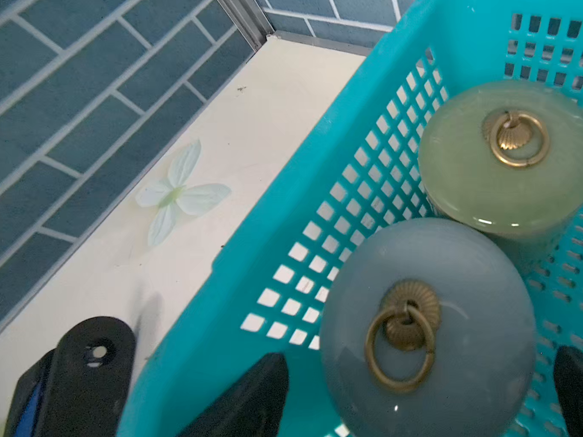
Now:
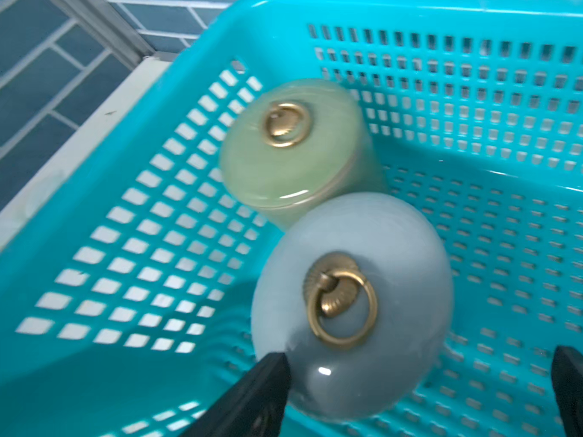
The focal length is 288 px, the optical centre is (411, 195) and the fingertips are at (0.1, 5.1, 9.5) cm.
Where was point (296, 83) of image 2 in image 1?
[508, 85]
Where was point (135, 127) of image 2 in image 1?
[347, 118]
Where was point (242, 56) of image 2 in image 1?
[433, 45]
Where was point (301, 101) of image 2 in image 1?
[534, 111]
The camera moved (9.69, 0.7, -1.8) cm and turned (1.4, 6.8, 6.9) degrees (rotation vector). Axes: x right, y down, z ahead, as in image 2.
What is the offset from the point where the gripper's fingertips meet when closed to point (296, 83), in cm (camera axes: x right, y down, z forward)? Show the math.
Same point in image 1: (508, 85)
Lens distortion: small
Corrected for the turn = (508, 85) rotated by (-1.4, -6.8, -6.9) degrees = (458, 88)
Parallax in x = 458 − 296 = 162 px
Pixels from centre = 458 − 411 = 47 px
Depth = (focal length × move right − pixels from centre × move ahead) / parallax = (288 × 9.69 − 47 × (-1.8)) / 162 = (2790.72 − (-84.6)) / 162 = 2875.32 / 162 = 17.7 cm
Right of the camera ≈ -7.1 cm
Down from the camera ≈ -6.4 cm
From the fingertips = (right, down, depth) − fingertips = (-7.1, -6.4, 17.7) − (0.1, 5.1, 9.5) = (-7.2, -11.5, 8.2) cm
If I closed now, would that point be between the fingertips? no
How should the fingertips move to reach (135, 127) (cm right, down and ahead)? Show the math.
Same point in image 1: (347, 118)
Lens distortion: small
Corrected for the turn = (347, 118) rotated by (-1.4, -6.8, -6.9) degrees = (302, 133)
Parallax in x = 302 − 135 = 167 px
Pixels from centre = 302 − 411 = -109 px
Depth = (focal length × move right − pixels from centre × move ahead) / parallax = (288 × 9.69 − (-109) × (-1.8)) / 167 = (2790.72 − 196.2) / 167 = 2594.52 / 167 = 15.5 cm
Right of the camera ≈ -14.9 cm
Down from the camera ≈ -3.5 cm
From the fingertips = (right, down, depth) − fingertips = (-14.9, -3.5, 15.5) − (0.1, 5.1, 9.5) = (-15.0, -8.6, 6.0) cm
If I closed now, would that point be between the fingertips? no
